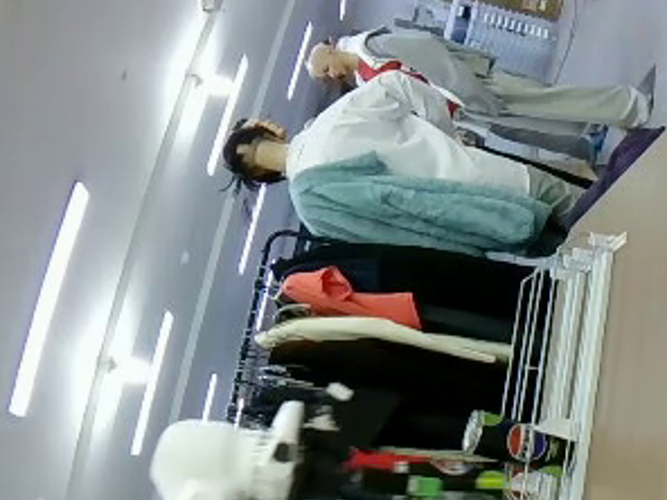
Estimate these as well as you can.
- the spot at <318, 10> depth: 231 in
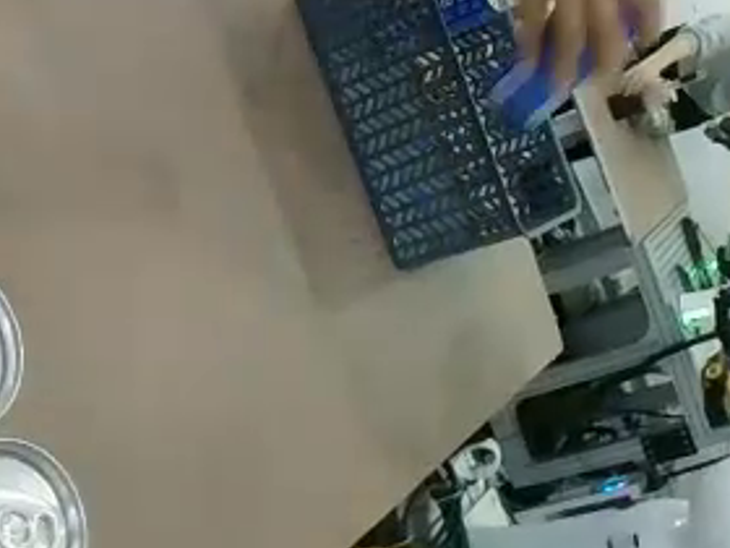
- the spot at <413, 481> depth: 30 in
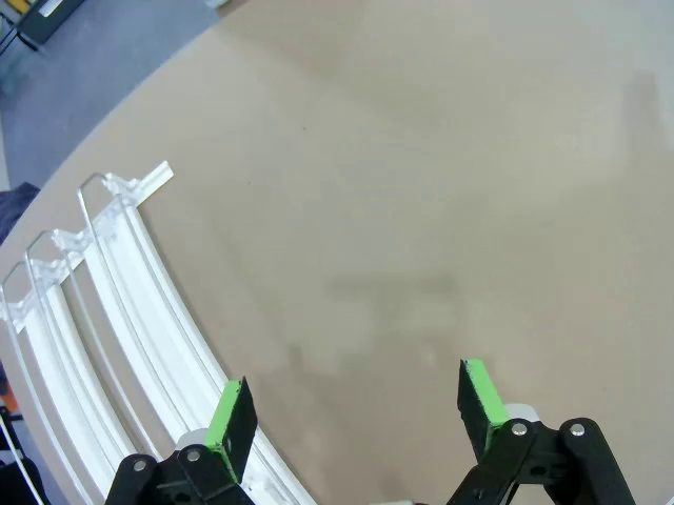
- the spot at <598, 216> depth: 9 in
